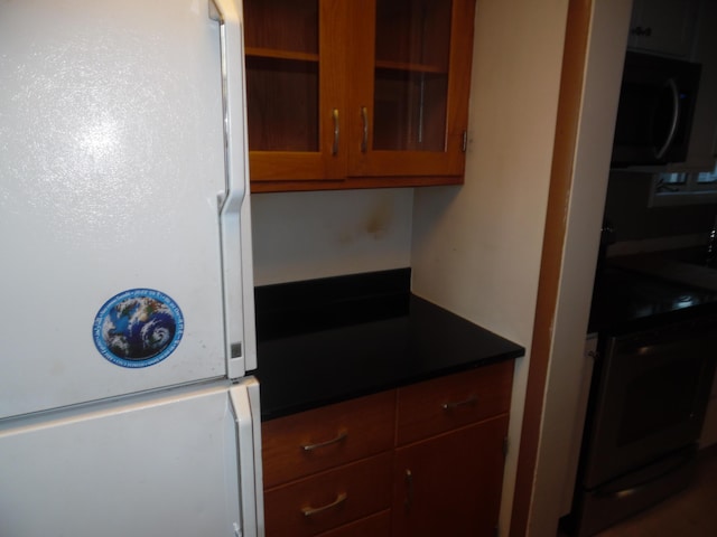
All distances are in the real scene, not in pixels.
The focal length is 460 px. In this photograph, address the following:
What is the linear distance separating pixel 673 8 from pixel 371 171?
1258 mm

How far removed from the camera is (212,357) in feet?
2.76

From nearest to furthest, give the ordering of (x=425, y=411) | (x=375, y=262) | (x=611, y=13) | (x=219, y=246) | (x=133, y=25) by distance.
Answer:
(x=133, y=25) < (x=219, y=246) < (x=611, y=13) < (x=425, y=411) < (x=375, y=262)

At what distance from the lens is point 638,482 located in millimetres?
1785

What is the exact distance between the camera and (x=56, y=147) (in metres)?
0.67

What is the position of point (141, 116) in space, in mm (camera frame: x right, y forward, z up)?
(-330, 708, 231)

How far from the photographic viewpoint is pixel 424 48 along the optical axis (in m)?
1.34

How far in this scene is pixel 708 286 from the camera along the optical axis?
6.45ft

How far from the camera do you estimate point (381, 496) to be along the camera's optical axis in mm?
1264

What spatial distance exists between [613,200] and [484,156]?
1146 mm

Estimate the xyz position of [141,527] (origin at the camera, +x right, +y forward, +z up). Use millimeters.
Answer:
(-400, 857, -478)

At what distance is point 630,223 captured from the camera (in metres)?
2.27

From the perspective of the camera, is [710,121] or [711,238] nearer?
[710,121]

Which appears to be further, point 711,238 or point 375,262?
point 711,238

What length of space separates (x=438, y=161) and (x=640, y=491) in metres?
1.51

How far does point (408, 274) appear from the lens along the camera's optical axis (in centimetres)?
181

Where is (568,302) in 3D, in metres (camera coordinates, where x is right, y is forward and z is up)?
(0.55, 1.23, -0.09)

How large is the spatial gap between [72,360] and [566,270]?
109 centimetres

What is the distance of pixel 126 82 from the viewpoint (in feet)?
2.26

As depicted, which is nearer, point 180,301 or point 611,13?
point 180,301

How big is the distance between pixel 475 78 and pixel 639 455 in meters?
1.50

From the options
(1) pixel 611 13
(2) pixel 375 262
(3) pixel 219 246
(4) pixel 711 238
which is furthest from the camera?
(4) pixel 711 238

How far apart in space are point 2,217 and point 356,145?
811 mm
